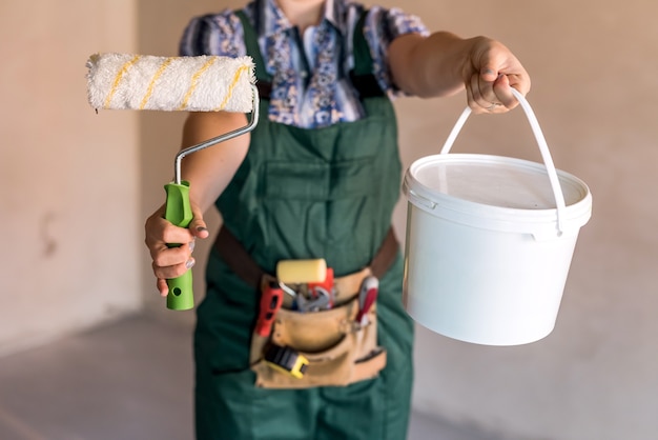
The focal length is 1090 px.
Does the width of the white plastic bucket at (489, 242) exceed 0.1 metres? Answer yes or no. yes
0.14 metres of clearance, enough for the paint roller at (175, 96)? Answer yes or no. no
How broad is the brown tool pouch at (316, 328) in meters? Somewhere near 0.31 metres.
